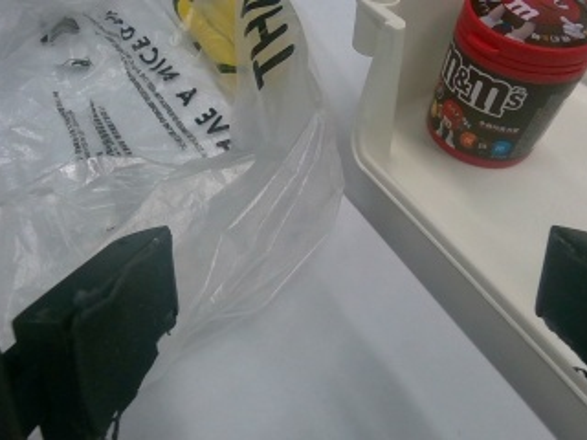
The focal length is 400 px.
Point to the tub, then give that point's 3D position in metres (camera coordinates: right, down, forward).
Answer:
[512,77], at (0.097, -0.063, 0.169)

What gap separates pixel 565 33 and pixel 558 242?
0.133 metres

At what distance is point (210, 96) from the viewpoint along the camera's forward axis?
25.1cm

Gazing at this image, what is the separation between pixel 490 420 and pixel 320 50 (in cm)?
24.7

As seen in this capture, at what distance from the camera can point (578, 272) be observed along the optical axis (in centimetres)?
7.3

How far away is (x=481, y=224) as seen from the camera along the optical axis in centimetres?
19.6

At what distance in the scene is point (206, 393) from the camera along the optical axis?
15.4cm

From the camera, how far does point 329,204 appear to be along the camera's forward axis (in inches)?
6.46

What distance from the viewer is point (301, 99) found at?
0.168 m

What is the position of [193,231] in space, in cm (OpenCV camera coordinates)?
(-3.7, 0.4, 15.1)

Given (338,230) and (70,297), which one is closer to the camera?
(70,297)

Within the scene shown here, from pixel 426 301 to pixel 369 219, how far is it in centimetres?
4.9

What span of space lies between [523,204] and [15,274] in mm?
229

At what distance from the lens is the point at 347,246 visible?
0.189 meters

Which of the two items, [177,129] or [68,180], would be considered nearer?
[68,180]

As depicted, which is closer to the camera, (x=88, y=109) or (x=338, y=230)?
(x=338, y=230)

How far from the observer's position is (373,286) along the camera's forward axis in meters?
0.177

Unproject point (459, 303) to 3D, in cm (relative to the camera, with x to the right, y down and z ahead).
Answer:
(7.2, 3.6, 16.8)
